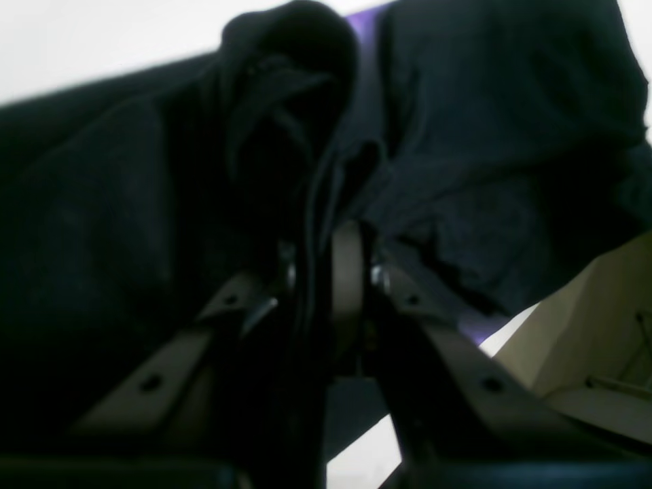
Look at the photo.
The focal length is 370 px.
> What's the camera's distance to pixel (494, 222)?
0.212 m.
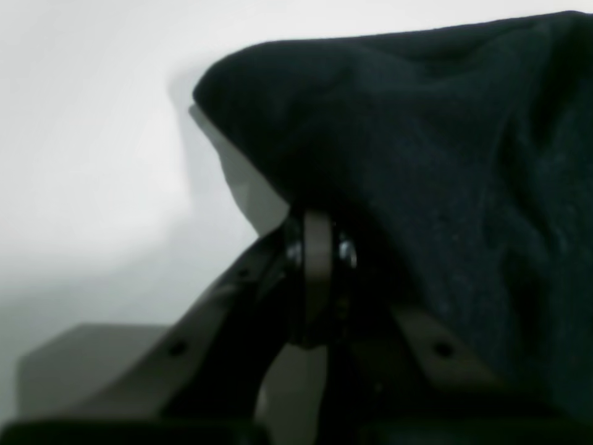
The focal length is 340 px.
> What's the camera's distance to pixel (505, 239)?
0.122 m.
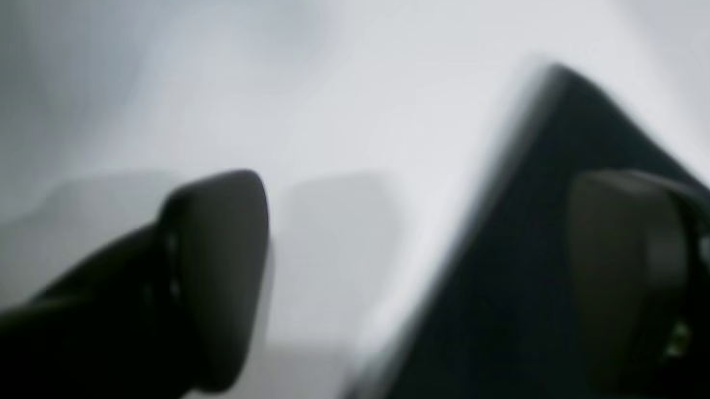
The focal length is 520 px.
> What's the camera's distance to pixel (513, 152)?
0.177 m.
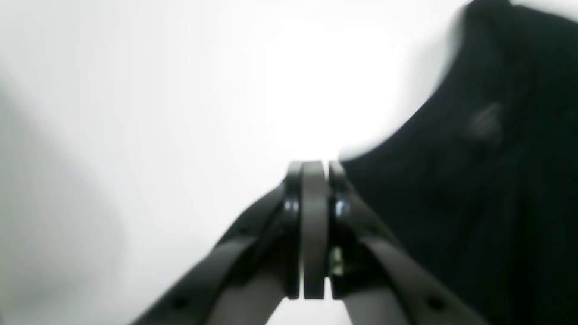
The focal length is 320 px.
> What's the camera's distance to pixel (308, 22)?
0.274 m.
